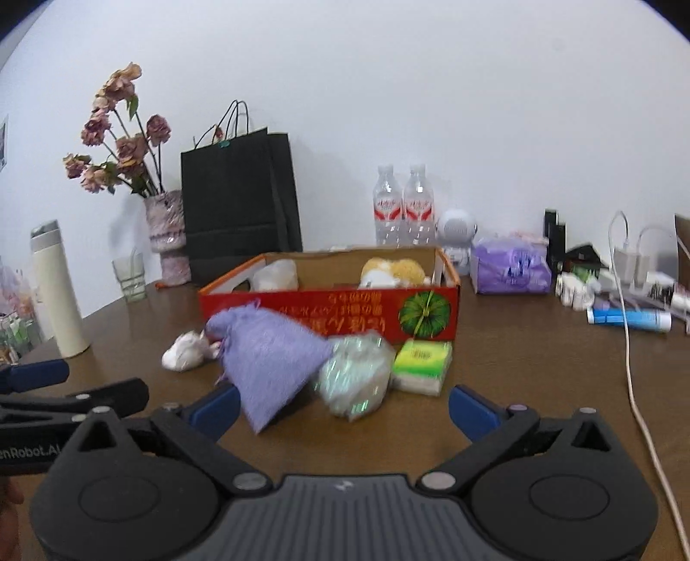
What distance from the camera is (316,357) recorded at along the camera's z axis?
25.5cm

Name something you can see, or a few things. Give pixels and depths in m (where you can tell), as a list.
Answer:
- shiny clear bag (356, 376)
- red cardboard box (302, 302): 0.369 m
- plush toy (397, 270): 0.501 m
- purple pack (509, 266): 0.485 m
- crumpled white tissue (186, 352): 0.335 m
- green tissue pack (425, 365): 0.291 m

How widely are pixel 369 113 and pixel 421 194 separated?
0.718ft

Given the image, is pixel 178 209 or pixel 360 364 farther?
pixel 178 209

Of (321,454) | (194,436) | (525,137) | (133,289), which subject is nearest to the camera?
(194,436)

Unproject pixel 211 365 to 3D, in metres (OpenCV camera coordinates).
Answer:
(-0.162, 0.066, 0.359)

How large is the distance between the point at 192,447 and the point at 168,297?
682mm

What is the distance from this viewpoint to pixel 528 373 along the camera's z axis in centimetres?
28.8

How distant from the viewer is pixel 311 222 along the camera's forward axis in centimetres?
72.4

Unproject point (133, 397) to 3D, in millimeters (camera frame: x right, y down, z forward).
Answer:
(-114, 46, 141)

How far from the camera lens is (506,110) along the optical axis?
53.0 cm

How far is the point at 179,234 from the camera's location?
690mm

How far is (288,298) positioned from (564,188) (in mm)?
649

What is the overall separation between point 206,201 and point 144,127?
42.1 centimetres

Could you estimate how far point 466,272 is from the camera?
24.69 inches

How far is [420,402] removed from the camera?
271 millimetres

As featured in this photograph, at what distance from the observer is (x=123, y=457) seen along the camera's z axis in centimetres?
5.4

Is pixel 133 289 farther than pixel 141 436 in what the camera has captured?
Yes
